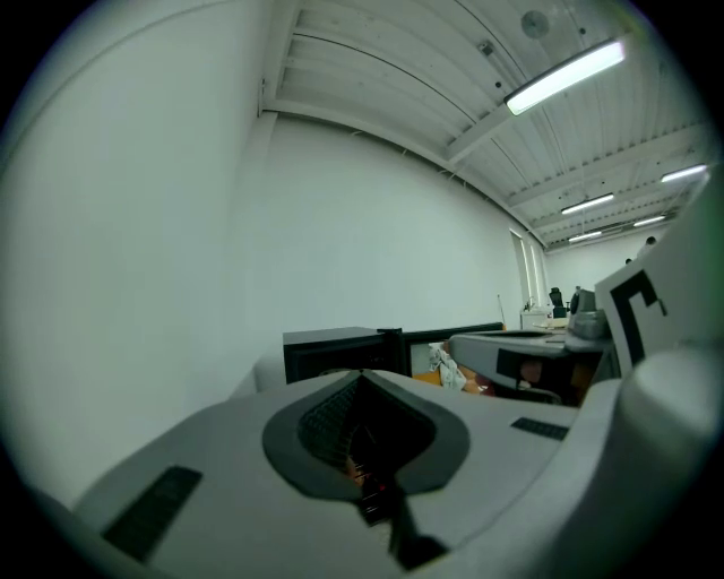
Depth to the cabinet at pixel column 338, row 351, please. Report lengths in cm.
53.7 centimetres.
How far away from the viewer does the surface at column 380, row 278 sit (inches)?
45.9 inches.
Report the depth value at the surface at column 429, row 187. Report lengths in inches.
61.1 inches.
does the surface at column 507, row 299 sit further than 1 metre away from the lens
Yes.
